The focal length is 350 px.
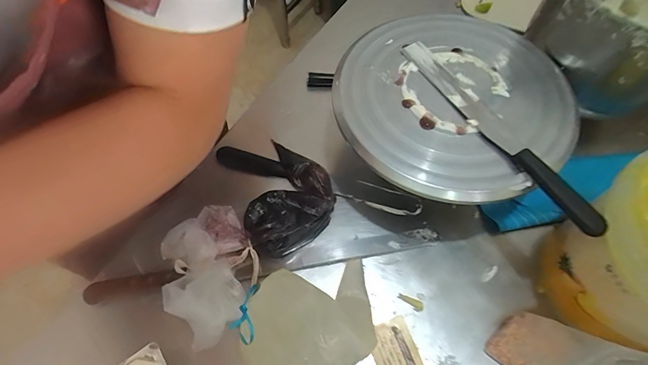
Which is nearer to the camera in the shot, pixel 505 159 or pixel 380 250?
pixel 505 159

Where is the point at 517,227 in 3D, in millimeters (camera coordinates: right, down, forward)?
(273, 63, 493)

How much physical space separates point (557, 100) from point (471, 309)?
11.41 inches

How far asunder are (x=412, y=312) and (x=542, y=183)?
21.7cm

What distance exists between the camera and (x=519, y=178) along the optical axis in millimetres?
380

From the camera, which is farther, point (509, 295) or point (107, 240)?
point (107, 240)

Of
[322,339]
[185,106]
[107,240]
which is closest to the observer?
[185,106]

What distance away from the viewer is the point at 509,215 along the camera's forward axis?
0.49 m

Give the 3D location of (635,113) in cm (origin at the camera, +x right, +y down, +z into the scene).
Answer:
(44.6, -9.8, 49.9)

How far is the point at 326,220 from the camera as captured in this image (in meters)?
0.50

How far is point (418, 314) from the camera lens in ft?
1.46

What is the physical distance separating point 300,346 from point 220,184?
283 millimetres

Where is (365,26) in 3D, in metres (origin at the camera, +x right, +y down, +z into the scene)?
(0.133, -0.506, 1.133)

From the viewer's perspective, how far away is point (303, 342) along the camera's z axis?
0.38 m

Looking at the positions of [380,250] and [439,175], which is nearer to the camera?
[439,175]

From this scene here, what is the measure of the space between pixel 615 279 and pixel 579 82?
27.4 cm

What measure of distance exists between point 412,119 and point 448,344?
0.28 metres

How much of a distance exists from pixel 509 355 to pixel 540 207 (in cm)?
20.1

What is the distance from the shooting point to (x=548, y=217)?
478 mm

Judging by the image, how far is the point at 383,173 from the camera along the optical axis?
39.7 centimetres

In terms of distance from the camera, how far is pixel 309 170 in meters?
0.52

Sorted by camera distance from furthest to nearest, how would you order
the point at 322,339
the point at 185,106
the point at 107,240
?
the point at 107,240 > the point at 322,339 > the point at 185,106

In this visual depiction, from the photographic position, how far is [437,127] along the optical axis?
42.1 cm
